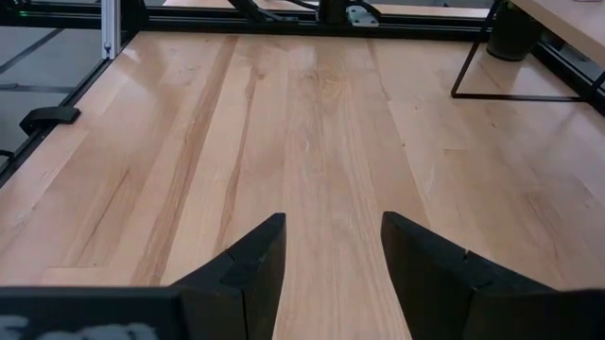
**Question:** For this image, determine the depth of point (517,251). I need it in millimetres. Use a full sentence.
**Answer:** The depth of point (517,251) is 273 millimetres.

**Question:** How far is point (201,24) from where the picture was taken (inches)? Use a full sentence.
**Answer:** Measured from the camera, point (201,24) is 21.8 inches away.

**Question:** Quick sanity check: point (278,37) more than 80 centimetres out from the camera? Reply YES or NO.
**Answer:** NO

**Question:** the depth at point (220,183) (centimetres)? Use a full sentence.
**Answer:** Point (220,183) is at a depth of 31.6 centimetres.

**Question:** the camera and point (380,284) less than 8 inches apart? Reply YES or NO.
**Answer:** NO

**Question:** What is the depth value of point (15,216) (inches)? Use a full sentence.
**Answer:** Point (15,216) is at a depth of 11.0 inches.

